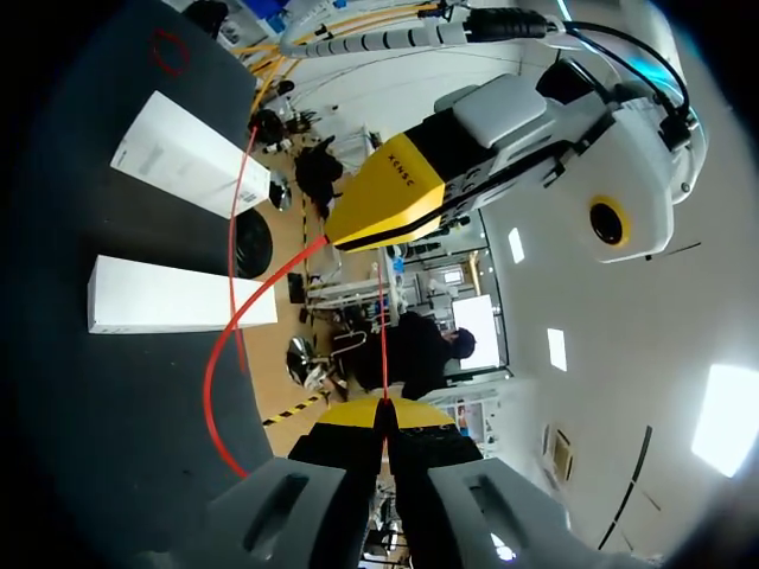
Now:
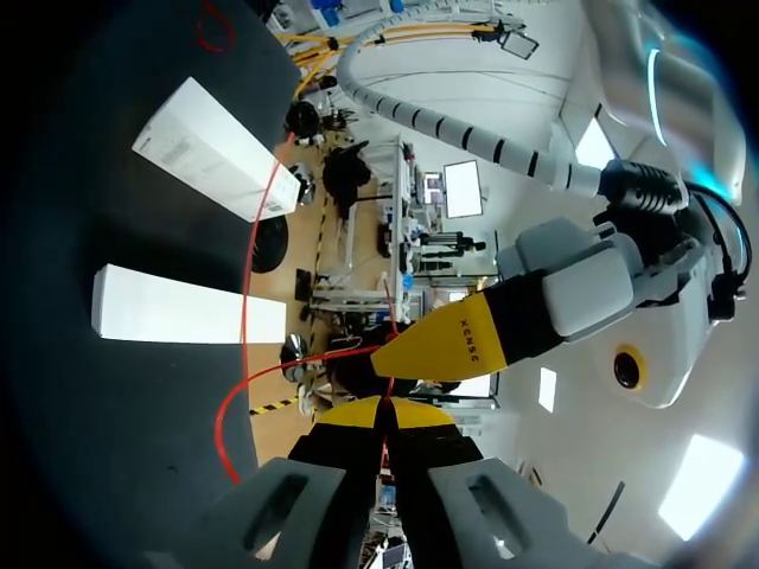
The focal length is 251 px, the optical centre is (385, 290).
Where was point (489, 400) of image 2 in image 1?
[502, 371]
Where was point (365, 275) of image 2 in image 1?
[357, 269]
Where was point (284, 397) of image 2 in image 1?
[298, 402]
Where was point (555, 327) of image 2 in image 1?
[478, 141]
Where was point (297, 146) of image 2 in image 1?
[266, 154]
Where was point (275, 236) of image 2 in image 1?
[258, 240]
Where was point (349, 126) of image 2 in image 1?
[313, 126]
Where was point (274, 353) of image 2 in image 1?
[280, 360]
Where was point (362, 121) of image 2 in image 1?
[325, 119]
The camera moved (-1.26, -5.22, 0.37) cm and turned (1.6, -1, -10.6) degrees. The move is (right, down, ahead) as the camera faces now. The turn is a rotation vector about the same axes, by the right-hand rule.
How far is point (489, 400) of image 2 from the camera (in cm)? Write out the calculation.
In image 1: (502, 371)
Lens distortion: too large to triangulate
Estimated depth ≈ 510.5 cm
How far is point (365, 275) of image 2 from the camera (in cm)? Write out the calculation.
In image 1: (357, 269)
Lens distortion: small
With the camera's turn undone = (357, 269) rotated by (-1.6, 1, 10.6) degrees = (365, 272)
Shift in y = 272 - 275 = -3 px, too small to triangulate
Estimated depth ≈ 334.0 cm
